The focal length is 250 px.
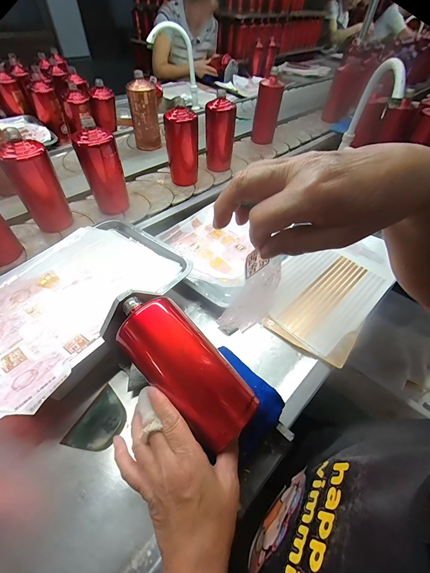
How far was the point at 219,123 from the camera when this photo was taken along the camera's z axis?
71.2 centimetres

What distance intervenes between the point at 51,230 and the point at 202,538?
614 mm

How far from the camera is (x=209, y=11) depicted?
1700 millimetres

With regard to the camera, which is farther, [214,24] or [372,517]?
[214,24]

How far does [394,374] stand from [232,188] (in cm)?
104.9

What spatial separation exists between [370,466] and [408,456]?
0.034 m

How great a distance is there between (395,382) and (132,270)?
0.977m

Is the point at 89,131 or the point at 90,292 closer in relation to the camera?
the point at 90,292

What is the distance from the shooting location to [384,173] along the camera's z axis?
0.510 feet

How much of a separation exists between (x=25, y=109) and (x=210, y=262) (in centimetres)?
96.0

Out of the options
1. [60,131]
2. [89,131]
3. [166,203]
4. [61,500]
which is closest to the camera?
[61,500]

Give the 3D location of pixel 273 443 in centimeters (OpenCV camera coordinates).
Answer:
(7.3, 19.6, 31.6)

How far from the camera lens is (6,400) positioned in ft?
0.985

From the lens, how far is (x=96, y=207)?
644 mm

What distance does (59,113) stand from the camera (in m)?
0.878

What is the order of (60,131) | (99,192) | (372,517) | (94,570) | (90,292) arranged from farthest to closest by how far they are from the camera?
1. (60,131)
2. (99,192)
3. (90,292)
4. (94,570)
5. (372,517)

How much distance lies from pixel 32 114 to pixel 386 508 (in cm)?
131.9

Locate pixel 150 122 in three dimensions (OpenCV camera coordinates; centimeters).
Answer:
(-20.9, -53.1, 82.4)

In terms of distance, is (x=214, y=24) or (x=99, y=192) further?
(x=214, y=24)

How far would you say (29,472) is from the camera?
310 millimetres

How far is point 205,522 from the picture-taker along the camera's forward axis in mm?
208

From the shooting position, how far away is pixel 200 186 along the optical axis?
748 mm

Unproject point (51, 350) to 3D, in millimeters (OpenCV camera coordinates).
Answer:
(-232, 91, 362)
